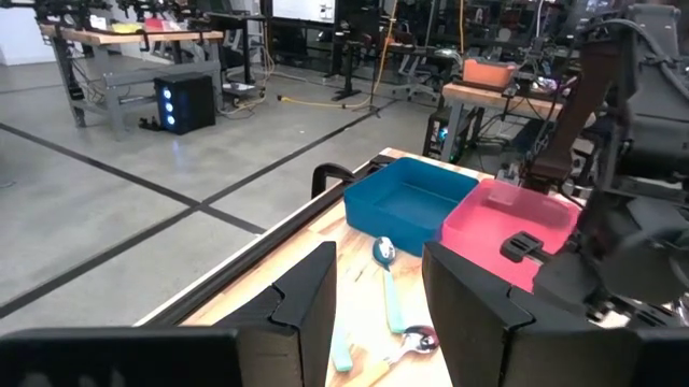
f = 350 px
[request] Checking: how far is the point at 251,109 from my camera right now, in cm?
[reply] I'd say 405.8 centimetres.
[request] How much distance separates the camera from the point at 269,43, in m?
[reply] Somewhere near 5.501 metres.
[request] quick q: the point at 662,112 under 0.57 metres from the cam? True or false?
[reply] true
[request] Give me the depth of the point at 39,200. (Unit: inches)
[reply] The camera is 83.6 inches from the point at 39,200.
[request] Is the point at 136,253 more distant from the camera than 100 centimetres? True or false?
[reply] true
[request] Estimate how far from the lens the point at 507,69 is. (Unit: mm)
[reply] It's 1907 millimetres away.
